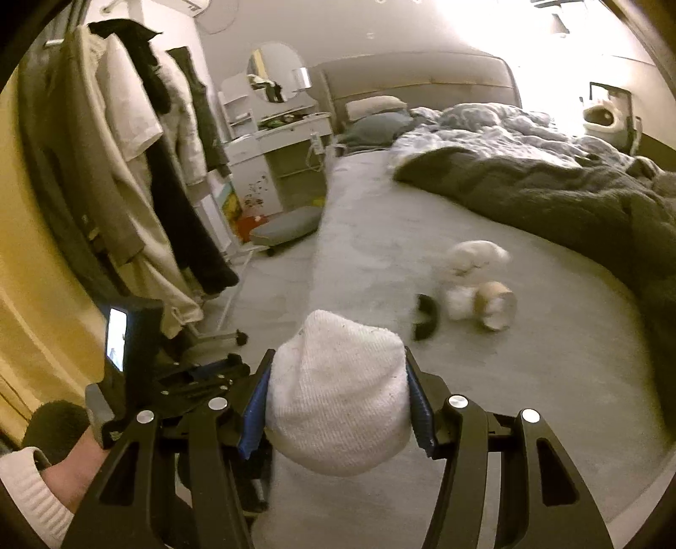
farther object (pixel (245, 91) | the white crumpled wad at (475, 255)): Pixel (245, 91)
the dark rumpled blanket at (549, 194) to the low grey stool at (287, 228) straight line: 132 centimeters
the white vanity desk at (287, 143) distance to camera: 147 centimeters
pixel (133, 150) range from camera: 42 centimeters
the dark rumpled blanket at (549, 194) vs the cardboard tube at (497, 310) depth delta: 8 centimeters
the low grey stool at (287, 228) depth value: 144 centimeters
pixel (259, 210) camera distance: 174 centimeters
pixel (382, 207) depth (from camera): 51 centimeters
